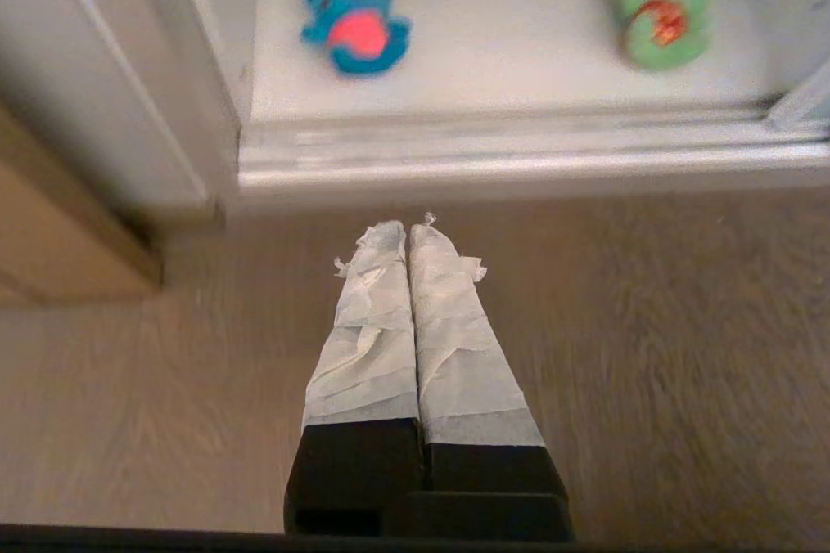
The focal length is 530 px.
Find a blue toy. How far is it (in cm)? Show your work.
Location: (354, 28)
Edges: (313, 19), (410, 25)
Span in pixels = sqrt((410 - 313)^2 + (25 - 19)^2) = 97 px
Physical span: about 13.6 cm
Distance from the camera = focal length * physical span / span in pixels = 530 * 13.6 / 97 = 74.3 cm
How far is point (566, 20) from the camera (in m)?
0.796
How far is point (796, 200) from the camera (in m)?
0.767
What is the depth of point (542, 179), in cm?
74.7
